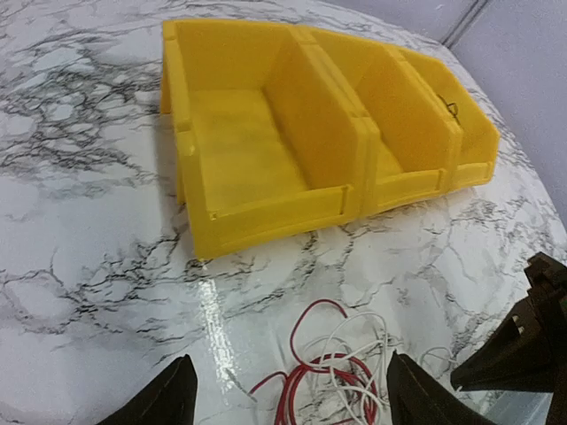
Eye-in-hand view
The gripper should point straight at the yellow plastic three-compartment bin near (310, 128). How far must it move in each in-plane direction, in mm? 16 mm right and 56 mm up.
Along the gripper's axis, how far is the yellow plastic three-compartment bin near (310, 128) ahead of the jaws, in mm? 178 mm.
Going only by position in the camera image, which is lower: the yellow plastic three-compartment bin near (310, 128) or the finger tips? The finger tips.
